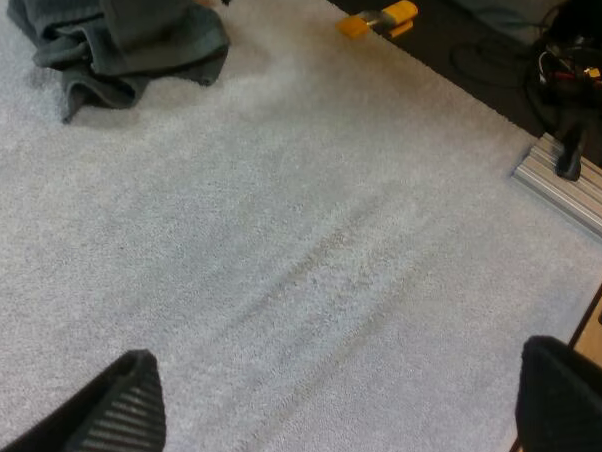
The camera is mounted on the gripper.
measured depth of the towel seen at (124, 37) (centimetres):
50
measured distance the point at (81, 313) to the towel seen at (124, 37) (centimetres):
23
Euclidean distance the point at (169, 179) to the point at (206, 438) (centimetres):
21
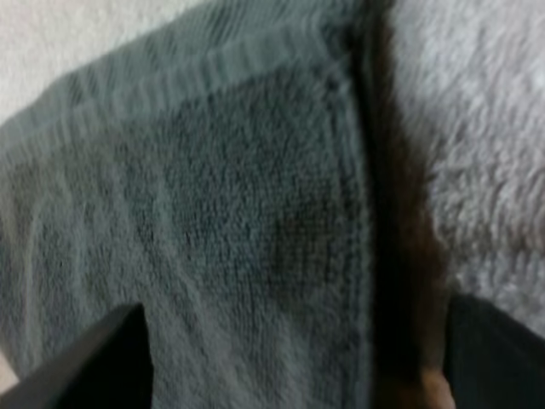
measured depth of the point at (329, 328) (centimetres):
12
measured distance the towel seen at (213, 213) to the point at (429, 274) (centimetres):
6
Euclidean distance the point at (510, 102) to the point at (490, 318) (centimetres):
4
